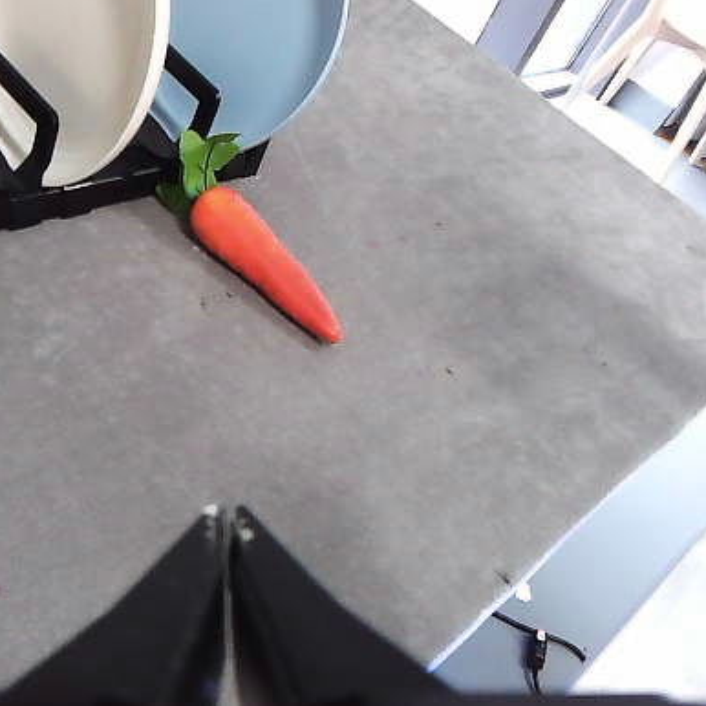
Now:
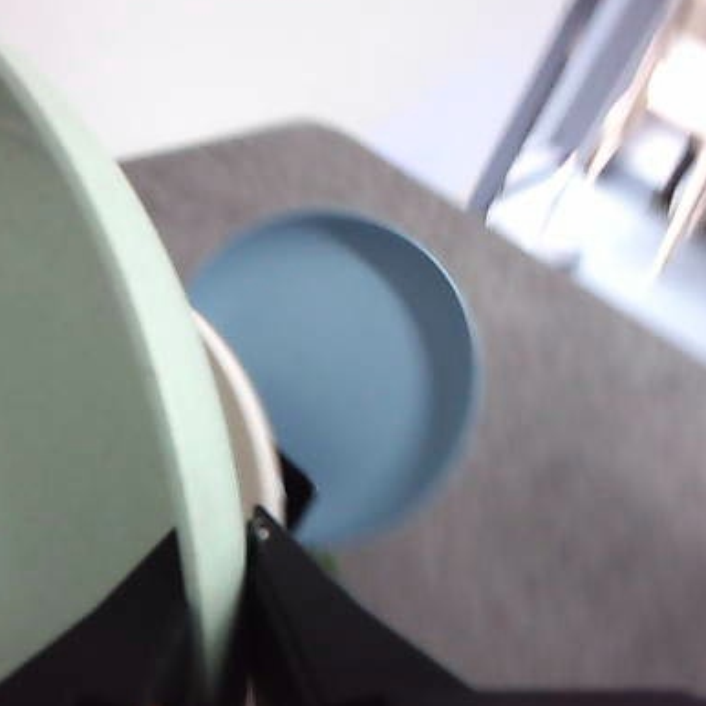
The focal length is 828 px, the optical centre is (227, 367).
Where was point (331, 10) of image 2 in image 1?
out of view
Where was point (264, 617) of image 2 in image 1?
on the gripper
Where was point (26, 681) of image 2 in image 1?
on the gripper
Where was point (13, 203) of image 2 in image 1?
out of view
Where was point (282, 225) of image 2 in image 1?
out of view
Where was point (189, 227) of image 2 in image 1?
out of view
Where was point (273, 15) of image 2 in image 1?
out of view
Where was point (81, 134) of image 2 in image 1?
out of view
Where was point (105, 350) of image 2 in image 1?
out of view
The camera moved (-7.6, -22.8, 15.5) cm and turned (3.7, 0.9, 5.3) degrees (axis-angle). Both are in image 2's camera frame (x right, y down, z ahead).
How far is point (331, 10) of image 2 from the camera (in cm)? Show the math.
Same point in image 1: out of view, so can't triangulate
Depth ≈ 90.2 cm
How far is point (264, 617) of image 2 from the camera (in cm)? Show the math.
Same point in image 1: it moves with the camera, so can't triangulate
Depth ≈ 10.2 cm
